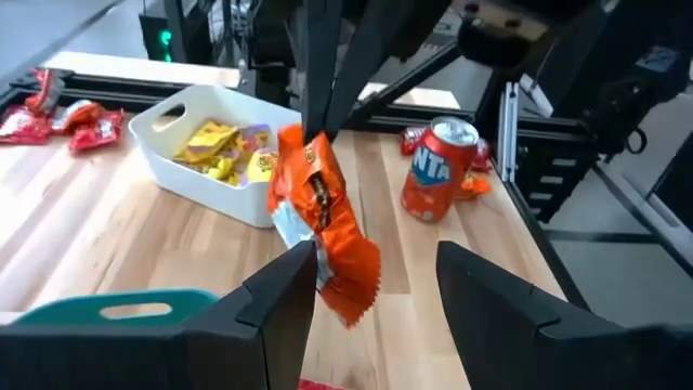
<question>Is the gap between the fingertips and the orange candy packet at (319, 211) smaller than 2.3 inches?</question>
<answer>yes</answer>
